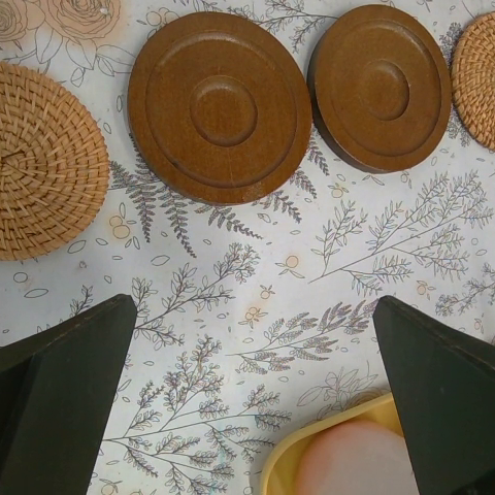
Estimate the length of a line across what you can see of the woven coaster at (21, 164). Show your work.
Actual size ~ 9.6 cm
Edges: (20, 67), (20, 259)
Size in pixels = 259 - 67 = 192 px
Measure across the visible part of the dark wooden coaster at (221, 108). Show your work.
Actual size ~ 10.6 cm
Edges: (128, 108), (309, 108)
Size in pixels = 309 - 128 = 181 px
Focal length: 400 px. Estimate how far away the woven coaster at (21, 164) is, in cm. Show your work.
Distance = focal length * actual size / size in pixels = 400 * 9.6 / 192 = 20.0 cm
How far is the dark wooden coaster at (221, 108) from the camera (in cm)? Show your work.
Distance = focal length * actual size / size in pixels = 400 * 10.6 / 181 = 23.4 cm
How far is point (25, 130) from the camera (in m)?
0.20
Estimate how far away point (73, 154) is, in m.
0.21
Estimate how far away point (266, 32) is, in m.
0.23
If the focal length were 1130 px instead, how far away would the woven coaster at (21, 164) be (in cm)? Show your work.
Distance = focal length * actual size / size in pixels = 1130 * 9.6 / 192 = 56.5 cm
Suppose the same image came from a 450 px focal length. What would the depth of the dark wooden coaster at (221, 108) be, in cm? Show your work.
Distance = focal length * actual size / size in pixels = 450 * 10.6 / 181 = 26.4 cm
